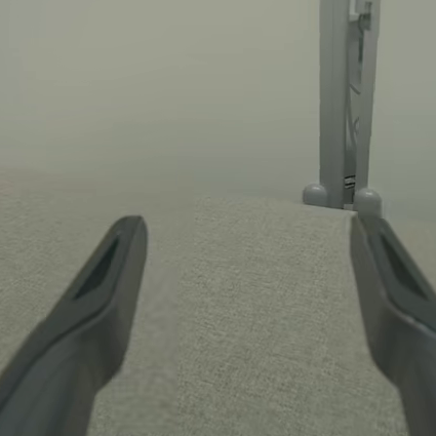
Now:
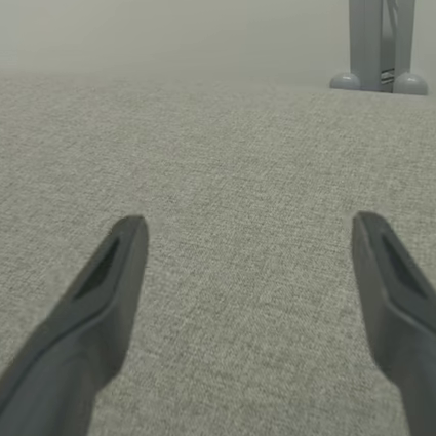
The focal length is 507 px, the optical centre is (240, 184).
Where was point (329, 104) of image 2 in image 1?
[309, 219]
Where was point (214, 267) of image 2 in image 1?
[241, 331]
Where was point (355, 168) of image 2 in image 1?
[329, 268]
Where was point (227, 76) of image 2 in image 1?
[217, 181]
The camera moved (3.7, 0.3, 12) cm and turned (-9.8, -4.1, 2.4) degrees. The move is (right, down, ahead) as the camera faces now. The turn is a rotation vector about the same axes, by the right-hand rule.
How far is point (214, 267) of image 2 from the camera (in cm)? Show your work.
In image 1: (241, 331)
Lens distortion: small
Corrected for the turn = (241, 331) rotated by (9.8, 4.1, -2.4) degrees = (281, 240)
Parallax in x = 281 - 214 = 67 px
Pixels from centre = 281 - 240 = 41 px
Depth = (focal length * move right - pixels from centre * move ahead) / parallax = (507 * 3.7 - 41 * 12) / 67 = (1875.9 - 492) / 67 = 1383.9 / 67 = 20.7 cm
